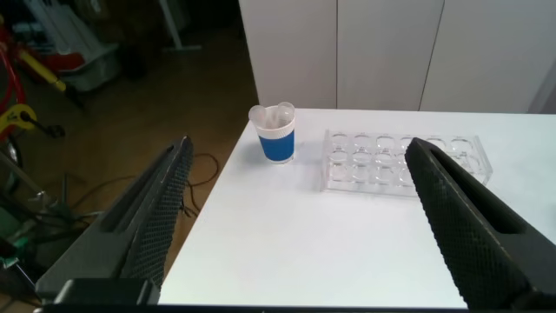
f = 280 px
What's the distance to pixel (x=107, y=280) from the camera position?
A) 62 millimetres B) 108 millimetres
A
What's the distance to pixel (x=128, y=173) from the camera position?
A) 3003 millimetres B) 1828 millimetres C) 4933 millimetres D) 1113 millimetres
B
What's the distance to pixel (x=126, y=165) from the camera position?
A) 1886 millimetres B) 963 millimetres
A
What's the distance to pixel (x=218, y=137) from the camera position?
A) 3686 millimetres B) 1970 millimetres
B
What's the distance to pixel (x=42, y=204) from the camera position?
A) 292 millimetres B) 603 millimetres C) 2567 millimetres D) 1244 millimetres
D
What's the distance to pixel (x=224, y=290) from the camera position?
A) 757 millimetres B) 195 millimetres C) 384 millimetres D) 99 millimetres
C
